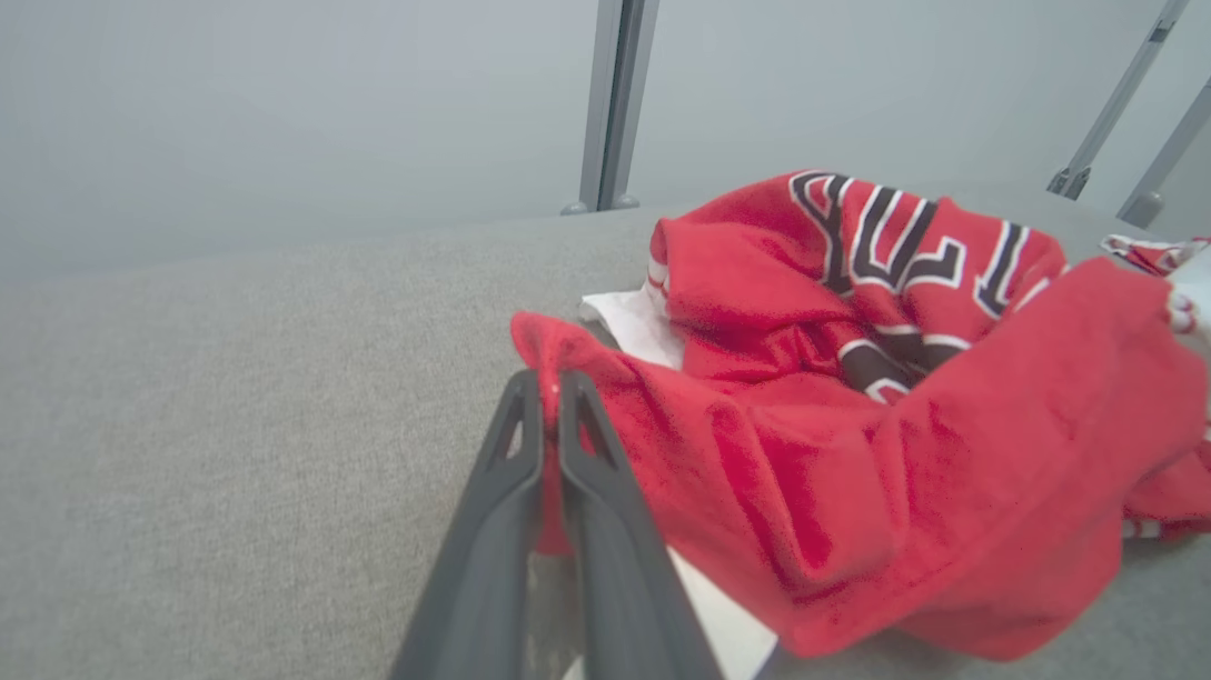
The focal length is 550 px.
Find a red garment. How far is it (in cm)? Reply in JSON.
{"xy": [913, 511], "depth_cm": 11.5}
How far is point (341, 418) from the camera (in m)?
0.21
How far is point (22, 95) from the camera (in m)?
0.42
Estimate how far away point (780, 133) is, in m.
0.74
